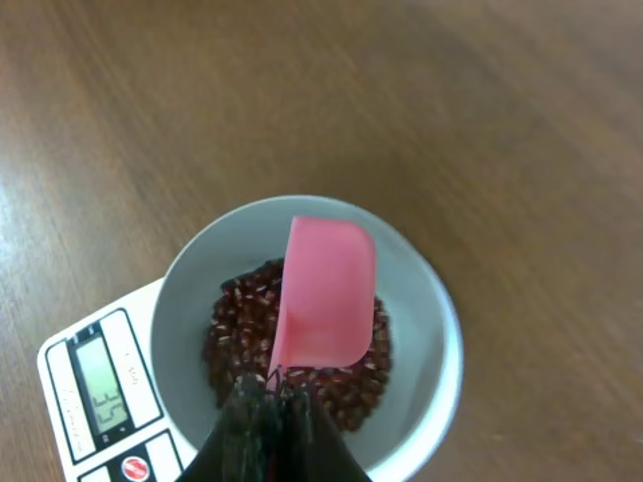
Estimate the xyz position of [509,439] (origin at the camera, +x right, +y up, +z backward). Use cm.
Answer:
(10.0, -10.6, -24.0)

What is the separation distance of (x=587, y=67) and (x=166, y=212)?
0.329 meters

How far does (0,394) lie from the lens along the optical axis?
0.245m

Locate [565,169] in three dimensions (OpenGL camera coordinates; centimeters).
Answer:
(16.4, 4.8, -30.7)

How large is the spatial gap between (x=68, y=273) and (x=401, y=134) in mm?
250

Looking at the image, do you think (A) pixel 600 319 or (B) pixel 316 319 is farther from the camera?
(A) pixel 600 319

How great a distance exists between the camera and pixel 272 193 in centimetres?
30.0

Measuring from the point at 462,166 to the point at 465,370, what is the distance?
5.37 inches

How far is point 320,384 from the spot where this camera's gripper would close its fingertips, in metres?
0.115

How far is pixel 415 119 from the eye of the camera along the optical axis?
1.064 feet

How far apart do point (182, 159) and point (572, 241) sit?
0.267 metres

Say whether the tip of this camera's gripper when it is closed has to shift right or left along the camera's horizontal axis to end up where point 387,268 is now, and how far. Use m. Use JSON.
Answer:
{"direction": "right", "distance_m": 0.040}

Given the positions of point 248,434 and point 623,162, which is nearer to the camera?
point 248,434

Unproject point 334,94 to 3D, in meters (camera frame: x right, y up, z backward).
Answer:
(0.009, 0.112, -0.334)

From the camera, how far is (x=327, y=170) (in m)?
0.307

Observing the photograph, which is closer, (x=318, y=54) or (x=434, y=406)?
(x=434, y=406)

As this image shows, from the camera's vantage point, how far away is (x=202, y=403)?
0.188 metres

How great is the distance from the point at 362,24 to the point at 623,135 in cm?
21.0

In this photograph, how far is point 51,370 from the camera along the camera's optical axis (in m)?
0.235

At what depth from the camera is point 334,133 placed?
1.049 feet

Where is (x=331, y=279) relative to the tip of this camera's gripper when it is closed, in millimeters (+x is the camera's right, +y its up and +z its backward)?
(11, 25, -12)

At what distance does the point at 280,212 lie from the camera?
0.203 meters

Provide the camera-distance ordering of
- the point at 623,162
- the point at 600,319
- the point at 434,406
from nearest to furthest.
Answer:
the point at 434,406
the point at 600,319
the point at 623,162

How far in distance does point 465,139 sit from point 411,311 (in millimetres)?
167

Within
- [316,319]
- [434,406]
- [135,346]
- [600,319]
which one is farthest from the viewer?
[600,319]

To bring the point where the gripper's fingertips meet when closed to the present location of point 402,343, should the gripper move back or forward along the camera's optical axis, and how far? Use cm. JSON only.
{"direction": "forward", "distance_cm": 11.2}

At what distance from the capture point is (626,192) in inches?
11.81
